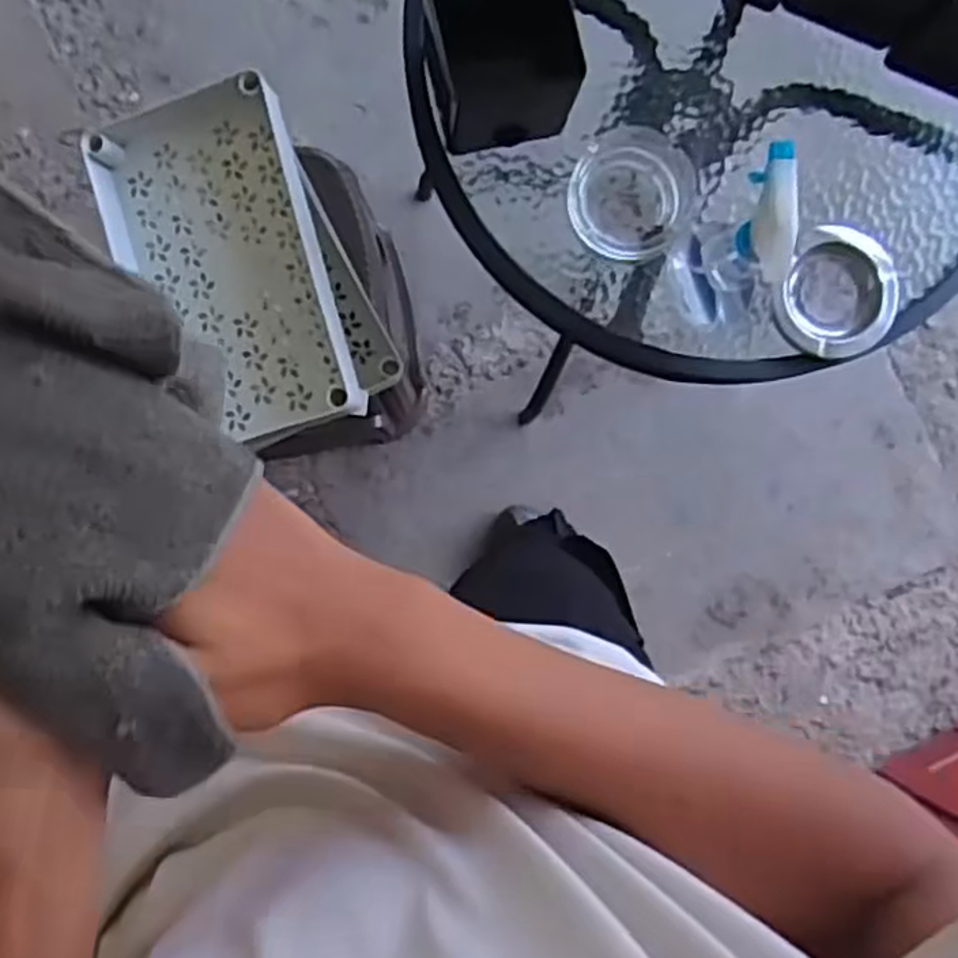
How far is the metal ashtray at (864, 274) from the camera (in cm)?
82.0
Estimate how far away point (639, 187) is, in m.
0.781
